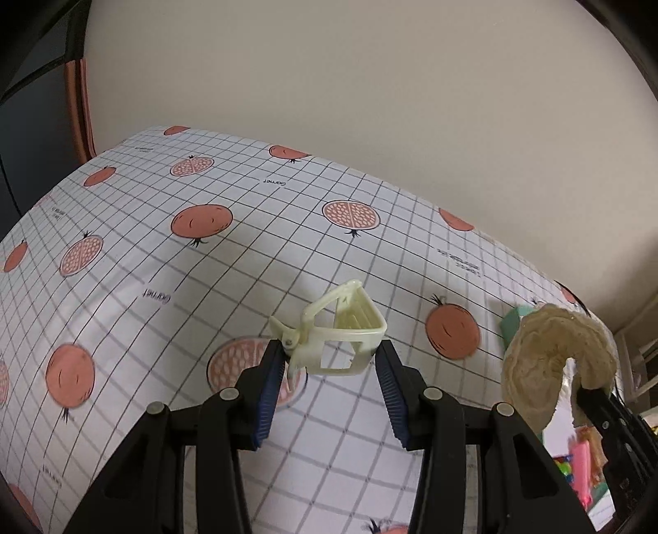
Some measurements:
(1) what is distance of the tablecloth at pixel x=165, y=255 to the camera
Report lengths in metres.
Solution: 0.209 m
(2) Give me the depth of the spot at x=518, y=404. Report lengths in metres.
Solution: 0.114 m
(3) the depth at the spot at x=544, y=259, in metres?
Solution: 0.350 m
